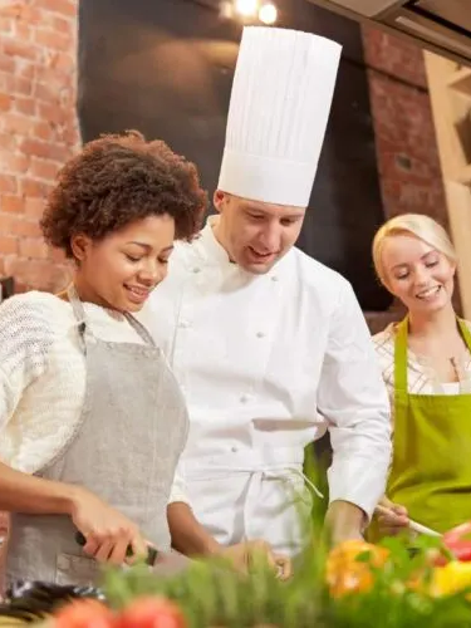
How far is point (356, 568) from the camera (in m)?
0.57
